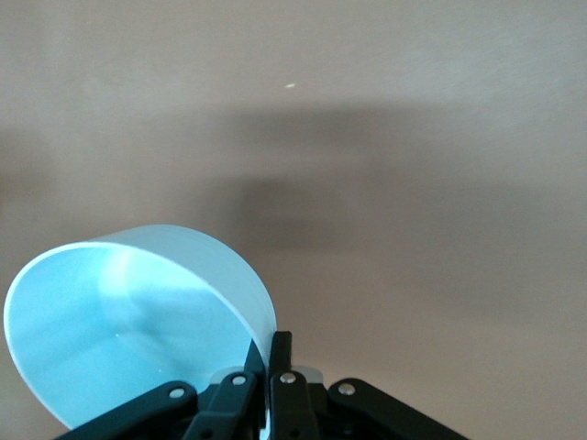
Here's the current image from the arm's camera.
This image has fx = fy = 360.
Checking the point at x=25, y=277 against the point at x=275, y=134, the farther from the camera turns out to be the point at x=275, y=134.
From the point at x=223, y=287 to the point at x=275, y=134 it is 8.5 in.
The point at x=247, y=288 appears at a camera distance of 5.4 in.
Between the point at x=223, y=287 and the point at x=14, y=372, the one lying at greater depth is the point at x=14, y=372.
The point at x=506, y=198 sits 10.9 in from the camera.
